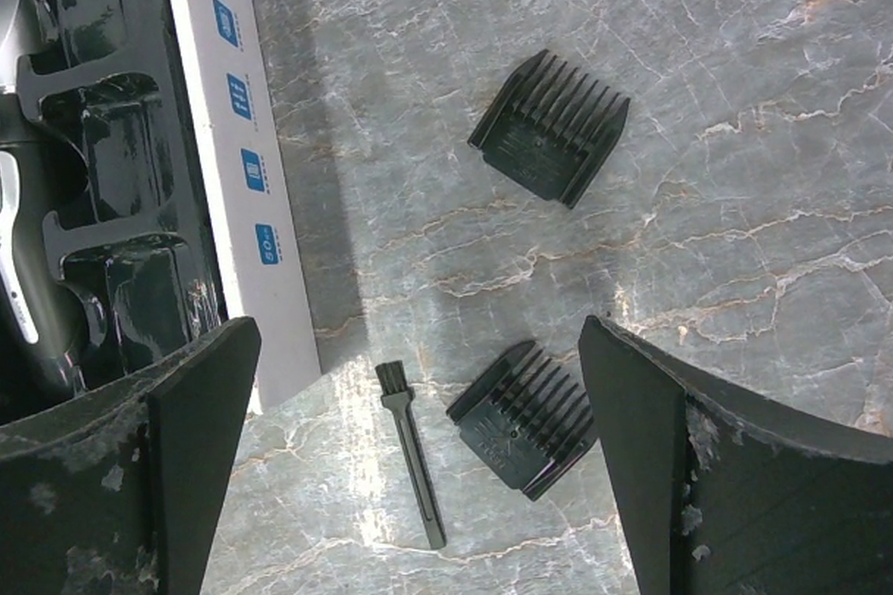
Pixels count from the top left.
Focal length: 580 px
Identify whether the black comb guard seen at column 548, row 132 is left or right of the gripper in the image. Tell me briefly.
The black comb guard seen at column 548, row 132? right.
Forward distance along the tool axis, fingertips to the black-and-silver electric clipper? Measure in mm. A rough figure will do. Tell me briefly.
About 93 mm along the axis.
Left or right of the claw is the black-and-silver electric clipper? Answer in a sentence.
I'm going with left.
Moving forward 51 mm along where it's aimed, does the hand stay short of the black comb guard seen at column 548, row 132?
yes
